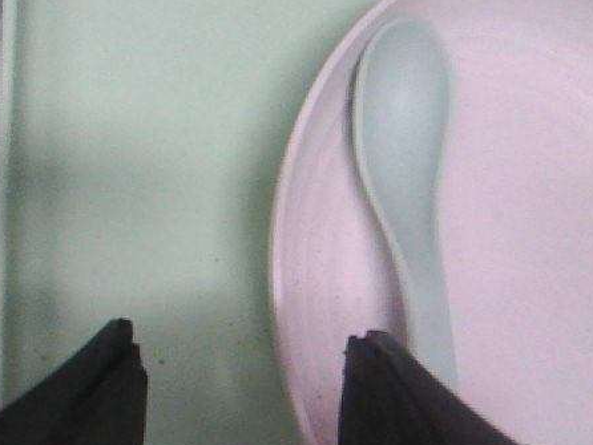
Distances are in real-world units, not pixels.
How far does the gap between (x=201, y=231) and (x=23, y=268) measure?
5.0 centimetres

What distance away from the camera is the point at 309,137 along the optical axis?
0.19 metres

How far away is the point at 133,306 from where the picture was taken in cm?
17.3

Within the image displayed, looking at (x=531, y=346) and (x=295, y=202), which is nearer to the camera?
(x=295, y=202)

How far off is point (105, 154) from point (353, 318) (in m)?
0.09

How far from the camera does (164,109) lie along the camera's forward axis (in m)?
0.19

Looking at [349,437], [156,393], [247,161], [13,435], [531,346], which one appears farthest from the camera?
[531,346]

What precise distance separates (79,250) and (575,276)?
6.99 inches

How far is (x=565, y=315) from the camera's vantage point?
241mm

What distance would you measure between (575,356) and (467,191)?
0.07m

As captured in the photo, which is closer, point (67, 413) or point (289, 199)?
point (67, 413)

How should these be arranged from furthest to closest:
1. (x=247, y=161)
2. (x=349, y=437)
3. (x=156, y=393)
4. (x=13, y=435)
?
(x=247, y=161) > (x=156, y=393) > (x=349, y=437) > (x=13, y=435)

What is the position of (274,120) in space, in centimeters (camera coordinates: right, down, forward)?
(-0.7, -3.2, 20.4)

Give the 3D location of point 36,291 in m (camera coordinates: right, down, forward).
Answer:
(-0.065, 0.017, 0.161)

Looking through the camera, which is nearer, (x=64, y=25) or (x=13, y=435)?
(x=13, y=435)

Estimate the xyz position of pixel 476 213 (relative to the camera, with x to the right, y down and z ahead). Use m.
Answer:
(0.063, -0.003, 0.232)

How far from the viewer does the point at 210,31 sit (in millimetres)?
201

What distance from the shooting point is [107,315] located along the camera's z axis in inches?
6.69

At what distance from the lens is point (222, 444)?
176 mm

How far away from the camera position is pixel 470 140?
0.24 meters

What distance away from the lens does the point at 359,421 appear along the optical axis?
0.11 meters

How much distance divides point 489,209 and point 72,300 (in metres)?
0.15

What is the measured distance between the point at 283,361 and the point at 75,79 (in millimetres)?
96
